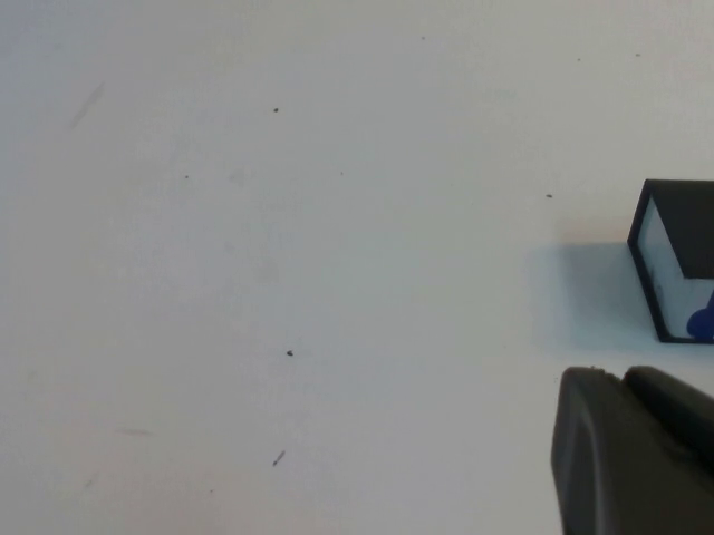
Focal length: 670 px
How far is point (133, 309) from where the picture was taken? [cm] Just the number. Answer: 34.6
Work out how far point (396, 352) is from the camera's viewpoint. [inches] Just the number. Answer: 12.1
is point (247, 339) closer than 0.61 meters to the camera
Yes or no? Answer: yes
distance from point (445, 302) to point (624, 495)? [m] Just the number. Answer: 0.258
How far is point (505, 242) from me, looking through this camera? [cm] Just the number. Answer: 35.5
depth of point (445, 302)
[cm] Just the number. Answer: 32.8
